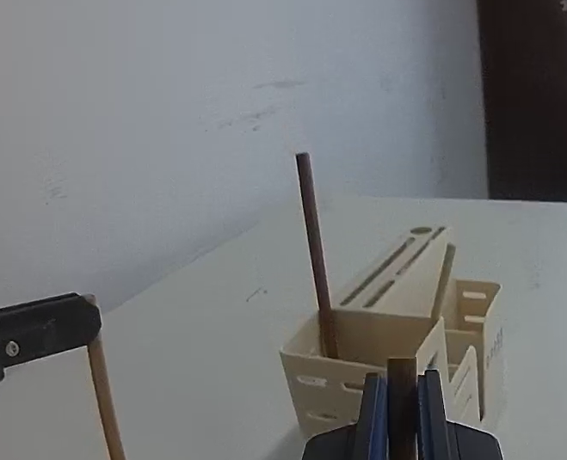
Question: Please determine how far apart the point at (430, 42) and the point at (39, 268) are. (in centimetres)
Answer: Approximately 152.3 centimetres.

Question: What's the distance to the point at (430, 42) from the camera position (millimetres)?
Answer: About 1768 millimetres from the camera.

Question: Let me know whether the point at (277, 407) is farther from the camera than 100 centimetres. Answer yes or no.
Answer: no

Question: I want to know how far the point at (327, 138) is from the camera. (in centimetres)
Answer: 135.0 centimetres, roughly.

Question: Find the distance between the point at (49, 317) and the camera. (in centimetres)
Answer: The camera is 18.6 centimetres from the point at (49, 317).

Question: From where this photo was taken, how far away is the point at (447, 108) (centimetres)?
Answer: Looks like 192.5 centimetres.

